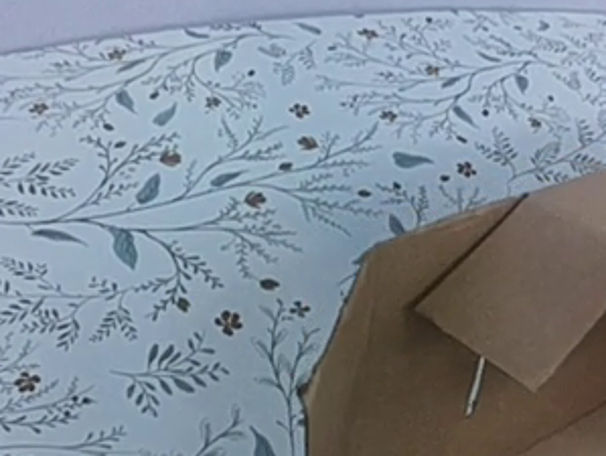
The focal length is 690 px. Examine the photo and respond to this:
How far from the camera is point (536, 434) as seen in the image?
36.9 centimetres

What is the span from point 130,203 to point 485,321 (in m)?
0.321

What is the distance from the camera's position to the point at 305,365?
1.334 feet

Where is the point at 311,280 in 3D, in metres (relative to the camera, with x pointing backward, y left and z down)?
(-0.449, -0.005, 0.034)

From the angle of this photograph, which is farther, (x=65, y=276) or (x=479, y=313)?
(x=65, y=276)

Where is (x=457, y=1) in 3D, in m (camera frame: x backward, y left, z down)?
(-0.705, -0.161, -0.246)

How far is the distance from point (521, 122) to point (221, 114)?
262mm

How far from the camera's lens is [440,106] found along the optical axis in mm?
590

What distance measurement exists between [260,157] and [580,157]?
0.917 ft

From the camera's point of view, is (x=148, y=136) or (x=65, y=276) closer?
(x=65, y=276)

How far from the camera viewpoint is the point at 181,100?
55.6cm

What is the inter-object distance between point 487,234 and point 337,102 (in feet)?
1.188

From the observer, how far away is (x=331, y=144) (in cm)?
53.9

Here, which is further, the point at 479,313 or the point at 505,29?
the point at 505,29

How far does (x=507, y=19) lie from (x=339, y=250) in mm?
402

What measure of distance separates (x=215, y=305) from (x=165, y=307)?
1.25 inches

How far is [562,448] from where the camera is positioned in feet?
1.245

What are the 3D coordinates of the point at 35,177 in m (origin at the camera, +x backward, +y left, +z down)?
(-0.484, 0.196, -0.040)

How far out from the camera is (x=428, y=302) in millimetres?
232

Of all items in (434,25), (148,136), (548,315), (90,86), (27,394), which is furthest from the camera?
(434,25)

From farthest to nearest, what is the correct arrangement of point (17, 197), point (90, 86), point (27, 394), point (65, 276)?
point (90, 86) → point (17, 197) → point (65, 276) → point (27, 394)

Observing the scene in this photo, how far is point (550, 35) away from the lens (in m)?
0.710

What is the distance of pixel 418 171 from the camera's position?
0.531 meters
